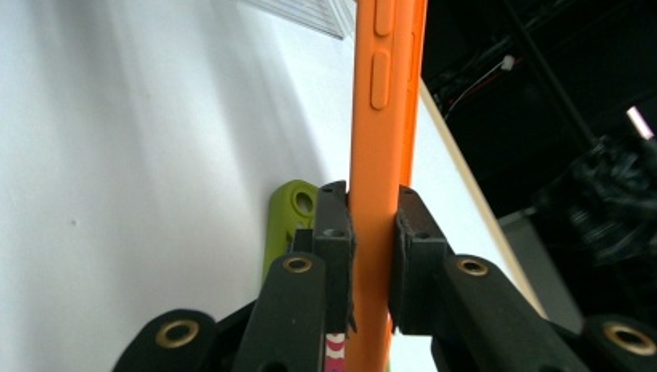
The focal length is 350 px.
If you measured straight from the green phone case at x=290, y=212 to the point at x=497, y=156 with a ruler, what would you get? 141.4 cm.
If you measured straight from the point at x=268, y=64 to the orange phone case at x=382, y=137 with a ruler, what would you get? 19.7 cm.
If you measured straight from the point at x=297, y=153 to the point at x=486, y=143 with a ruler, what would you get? 144.8 cm.
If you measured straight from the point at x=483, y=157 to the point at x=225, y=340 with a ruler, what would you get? 154.6 cm.
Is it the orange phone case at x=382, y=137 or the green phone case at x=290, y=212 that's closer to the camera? The orange phone case.
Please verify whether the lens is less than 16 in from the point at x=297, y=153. Yes.
